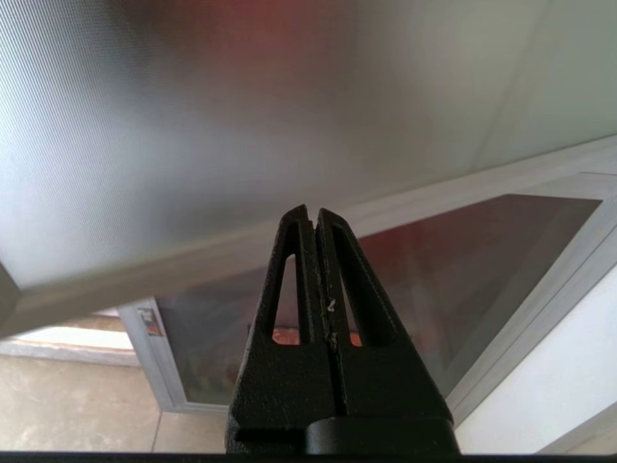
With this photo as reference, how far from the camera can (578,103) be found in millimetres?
385

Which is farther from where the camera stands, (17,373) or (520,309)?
(17,373)

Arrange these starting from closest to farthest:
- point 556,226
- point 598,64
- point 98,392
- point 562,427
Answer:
1. point 598,64
2. point 556,226
3. point 562,427
4. point 98,392

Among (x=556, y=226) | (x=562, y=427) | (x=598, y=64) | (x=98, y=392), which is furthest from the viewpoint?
(x=98, y=392)

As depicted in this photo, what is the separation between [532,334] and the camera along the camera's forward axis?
27.65 inches

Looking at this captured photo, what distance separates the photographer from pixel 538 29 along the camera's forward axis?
33.3 centimetres

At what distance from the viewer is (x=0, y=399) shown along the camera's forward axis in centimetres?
110.4

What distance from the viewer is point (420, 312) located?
65.4cm

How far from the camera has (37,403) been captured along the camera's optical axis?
3.622ft

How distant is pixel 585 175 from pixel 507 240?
0.378ft

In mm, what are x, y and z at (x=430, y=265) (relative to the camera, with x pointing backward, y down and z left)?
(-570, 45, -162)

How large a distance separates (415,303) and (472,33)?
40.6 cm

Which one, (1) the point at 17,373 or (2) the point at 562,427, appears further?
(1) the point at 17,373

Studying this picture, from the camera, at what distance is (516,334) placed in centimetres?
70.1

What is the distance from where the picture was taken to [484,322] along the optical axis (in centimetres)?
67.7

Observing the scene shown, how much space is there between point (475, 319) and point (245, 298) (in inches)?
14.21

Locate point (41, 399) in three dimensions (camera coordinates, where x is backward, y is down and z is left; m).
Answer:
(-1.112, 0.473, 0.753)

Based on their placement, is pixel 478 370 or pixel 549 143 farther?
pixel 478 370

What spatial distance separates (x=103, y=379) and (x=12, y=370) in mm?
277

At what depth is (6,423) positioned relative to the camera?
3.501ft

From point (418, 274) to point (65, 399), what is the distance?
107.4cm

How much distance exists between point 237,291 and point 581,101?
0.47 m

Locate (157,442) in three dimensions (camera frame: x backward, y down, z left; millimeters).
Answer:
(-1068, 557, 399)
